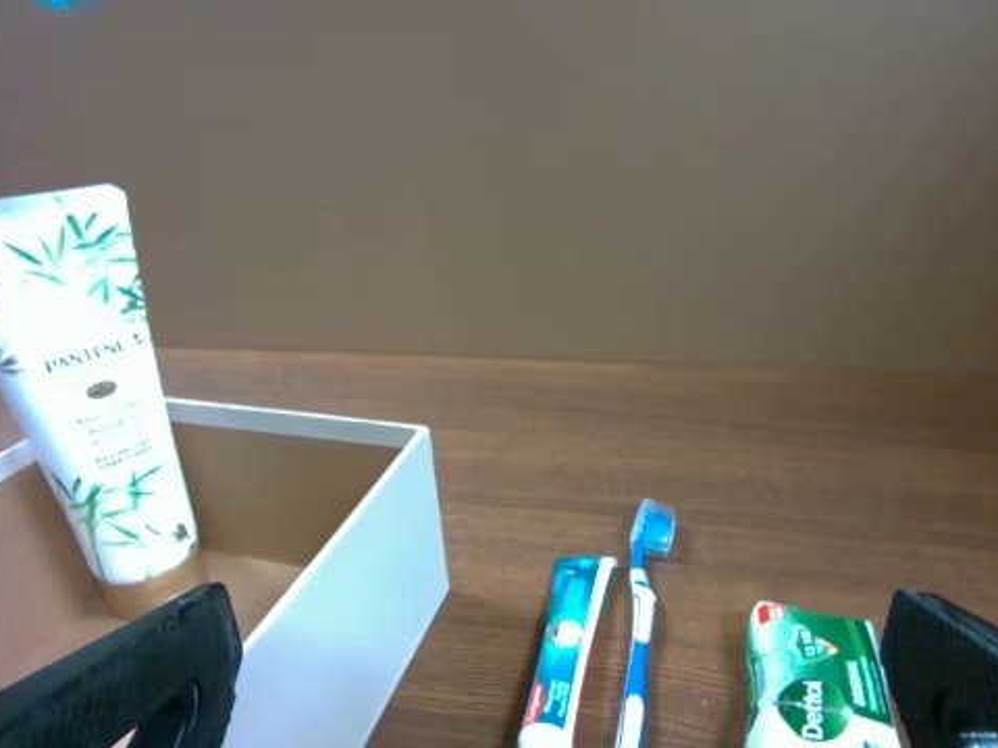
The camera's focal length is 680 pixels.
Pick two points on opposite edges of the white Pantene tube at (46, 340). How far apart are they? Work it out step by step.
Real span ≈ 18.3 cm
Opposite edges: (16, 198), (98, 578)
Span in pixels = √((98 − 16)² + (578 − 198)²) = 389 px
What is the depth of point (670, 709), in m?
0.30
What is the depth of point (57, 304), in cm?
28.5
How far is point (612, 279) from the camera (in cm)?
60.0
